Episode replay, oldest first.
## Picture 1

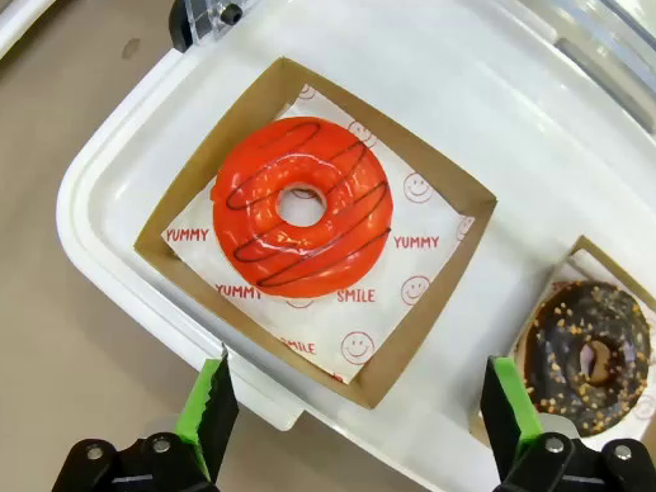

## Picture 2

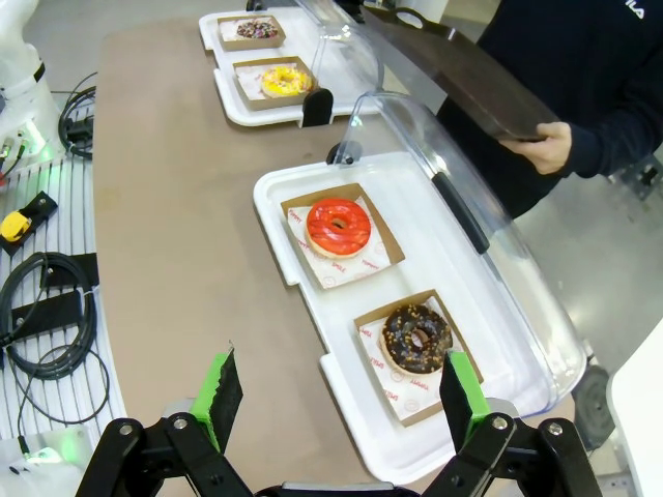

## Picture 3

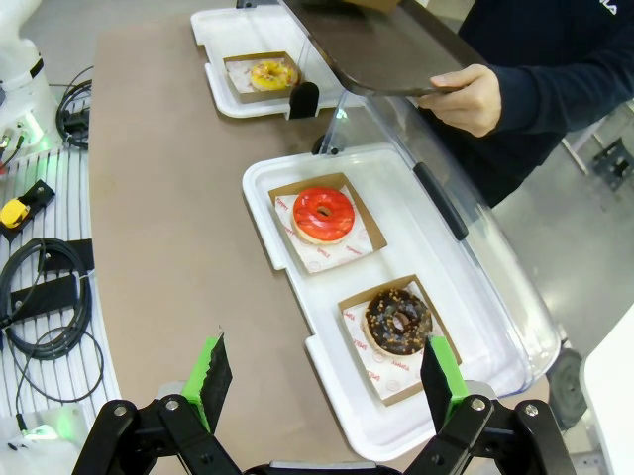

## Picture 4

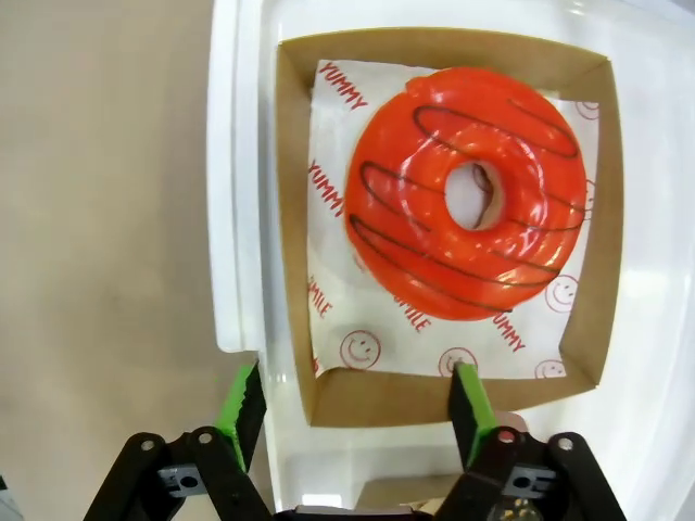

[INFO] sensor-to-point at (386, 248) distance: 5.1 inches
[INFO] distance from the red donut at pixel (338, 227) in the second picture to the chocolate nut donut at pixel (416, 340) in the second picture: 7.2 inches
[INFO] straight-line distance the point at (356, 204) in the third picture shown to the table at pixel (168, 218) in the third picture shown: 11.1 inches
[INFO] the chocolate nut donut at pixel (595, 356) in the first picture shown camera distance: 9.0 inches
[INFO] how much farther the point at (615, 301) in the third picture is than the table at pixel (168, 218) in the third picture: 51.4 inches
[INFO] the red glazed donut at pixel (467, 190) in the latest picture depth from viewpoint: 6.2 inches
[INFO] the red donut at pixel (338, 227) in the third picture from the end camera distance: 20.0 inches
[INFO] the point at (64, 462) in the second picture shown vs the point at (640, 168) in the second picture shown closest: the point at (64, 462) in the second picture shown
